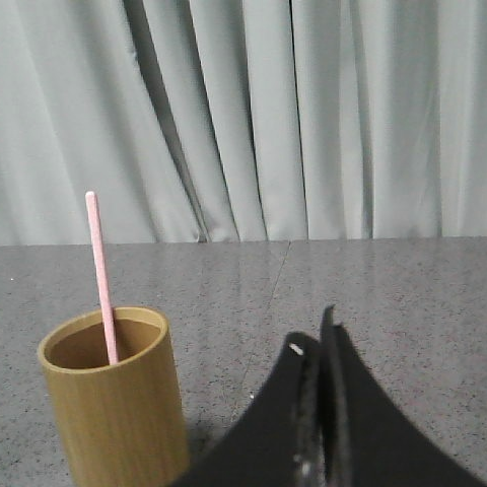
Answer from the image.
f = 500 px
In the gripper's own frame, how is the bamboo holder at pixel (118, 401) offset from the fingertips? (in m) You'd move 0.121 m to the left, 0.134 m down and 0.154 m forward.
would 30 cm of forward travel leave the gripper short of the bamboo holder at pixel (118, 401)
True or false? false
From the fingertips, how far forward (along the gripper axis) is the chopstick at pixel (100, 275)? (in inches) Looks like 9.1 in.
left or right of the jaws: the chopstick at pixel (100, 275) Left, as far as I can tell.
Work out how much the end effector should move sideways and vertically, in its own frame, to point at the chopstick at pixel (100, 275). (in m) The alignment correction needed for the chopstick at pixel (100, 275) in the gripper frame is 0.155 m to the left and 0.086 m down.
